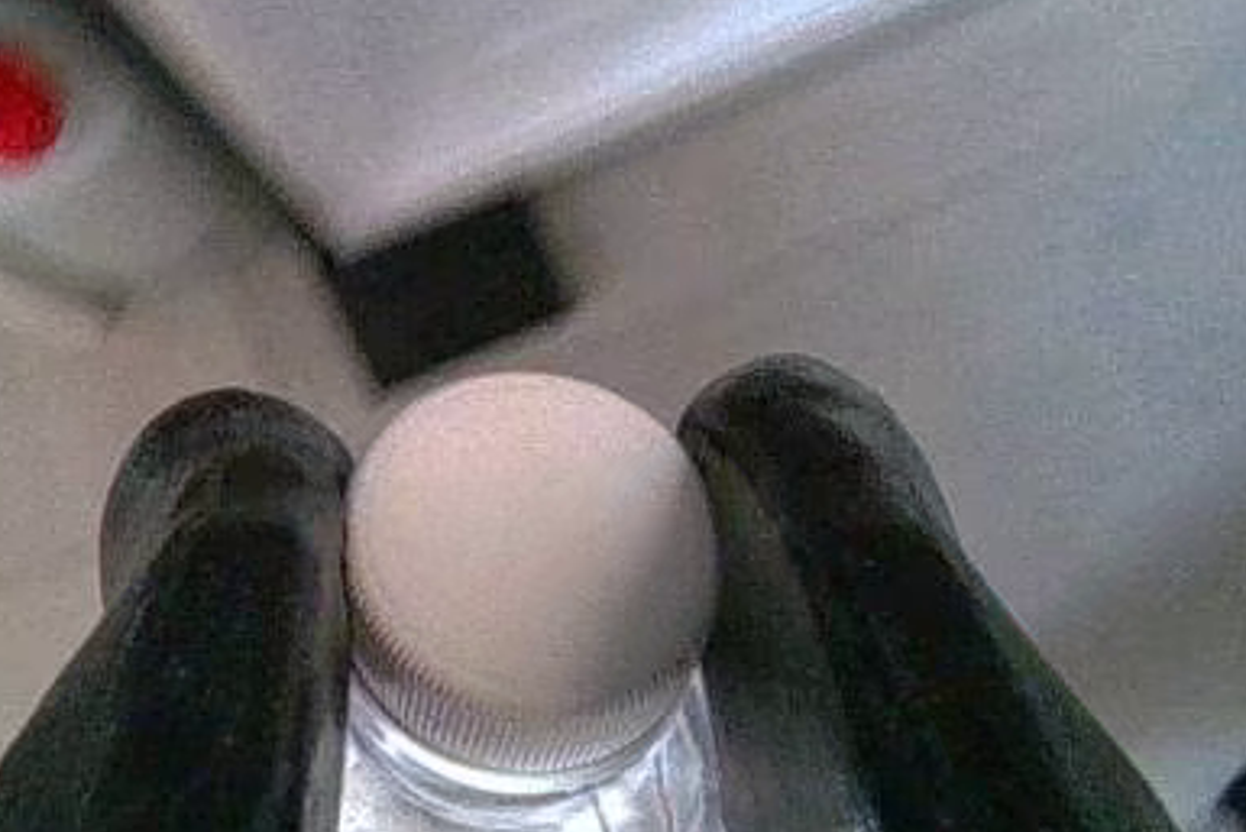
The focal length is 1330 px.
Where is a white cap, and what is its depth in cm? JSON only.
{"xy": [519, 568], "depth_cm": 8.8}
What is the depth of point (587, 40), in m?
0.625
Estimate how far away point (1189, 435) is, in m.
0.652
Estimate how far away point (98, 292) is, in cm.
71.4
